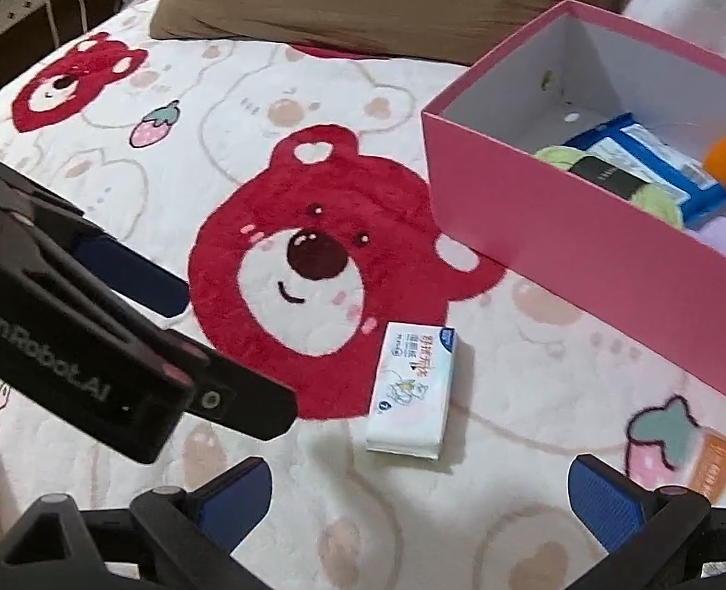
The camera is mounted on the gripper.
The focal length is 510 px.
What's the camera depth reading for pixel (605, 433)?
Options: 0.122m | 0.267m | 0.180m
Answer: 0.267m
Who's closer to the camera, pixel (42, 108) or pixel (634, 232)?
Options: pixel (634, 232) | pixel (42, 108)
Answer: pixel (634, 232)
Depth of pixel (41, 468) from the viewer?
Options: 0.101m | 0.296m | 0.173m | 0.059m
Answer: 0.296m
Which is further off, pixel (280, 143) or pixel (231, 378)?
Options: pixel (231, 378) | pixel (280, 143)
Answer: pixel (280, 143)
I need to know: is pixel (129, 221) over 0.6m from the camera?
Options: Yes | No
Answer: No
